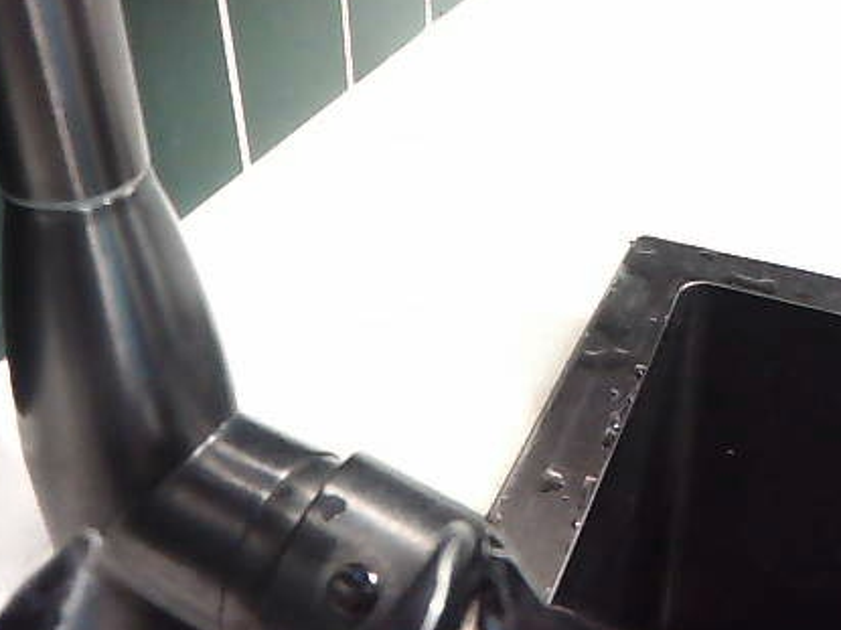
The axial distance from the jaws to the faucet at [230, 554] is 4.7 cm.
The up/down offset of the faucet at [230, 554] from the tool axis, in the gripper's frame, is 5.3 cm down.
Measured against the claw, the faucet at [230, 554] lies left.
